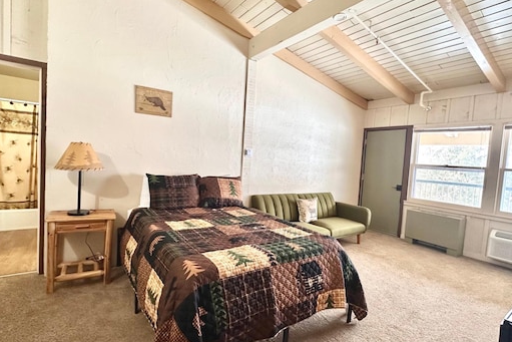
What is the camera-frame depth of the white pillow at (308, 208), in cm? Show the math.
Opposite edges: (306, 198), (306, 223)
True size across the view: about 36.4 cm
Apparent size = 223 - 198 = 25 px
Focal length: about 280 px
Depth = focal length * true size / apparent size = 280 * 36.4 / 25 = 407.7 cm
